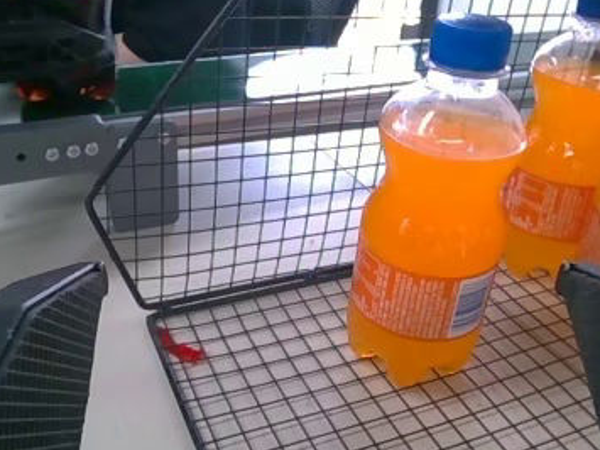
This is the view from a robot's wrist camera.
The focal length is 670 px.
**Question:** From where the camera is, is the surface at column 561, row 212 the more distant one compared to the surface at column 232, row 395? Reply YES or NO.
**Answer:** YES.

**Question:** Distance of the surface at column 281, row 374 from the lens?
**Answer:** About 30.8 cm.

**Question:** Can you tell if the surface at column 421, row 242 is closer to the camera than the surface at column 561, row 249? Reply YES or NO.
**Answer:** YES.

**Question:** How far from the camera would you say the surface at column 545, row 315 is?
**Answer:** About 36.0 cm.

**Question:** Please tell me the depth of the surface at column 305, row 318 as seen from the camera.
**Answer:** About 34.5 cm.

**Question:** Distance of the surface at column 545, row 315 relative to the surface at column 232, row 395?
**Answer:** About 17.6 cm.

